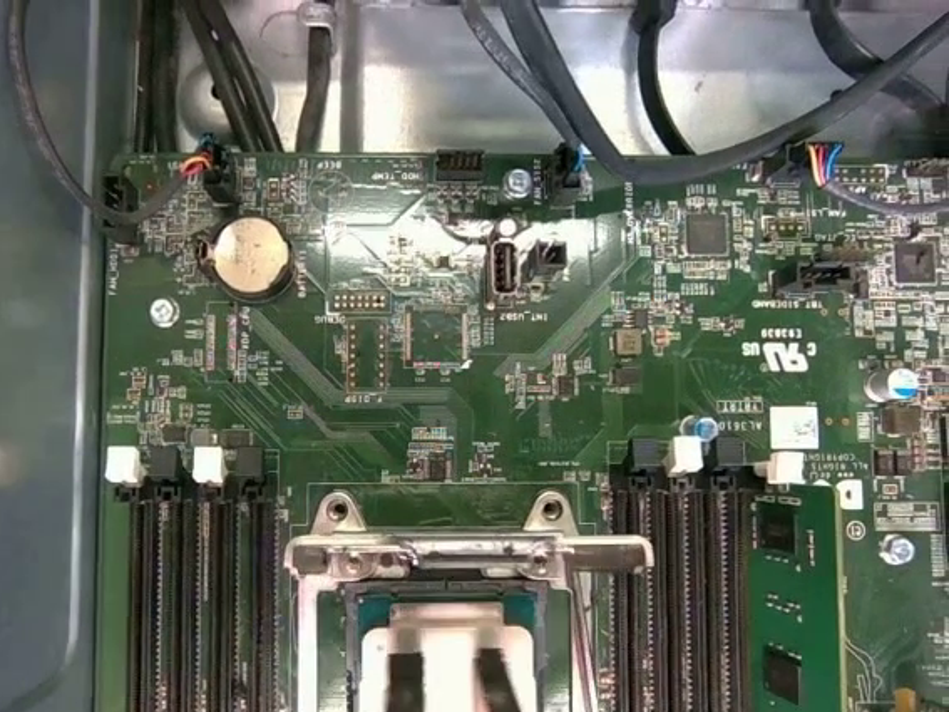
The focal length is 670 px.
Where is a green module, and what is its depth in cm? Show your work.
Location: (419, 361)
Edges: (522, 677), (524, 155)
Size in the image = sqrt((524 - 522)**2 + (677 - 155)**2) = 522 px
Real size ~ 13.7 cm
Distance from the camera = focal length * real size / size in the image = 670 * 13.7 / 522 = 17.6 cm
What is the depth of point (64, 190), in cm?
16.1
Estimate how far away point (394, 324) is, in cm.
17.7
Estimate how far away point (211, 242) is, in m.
0.172
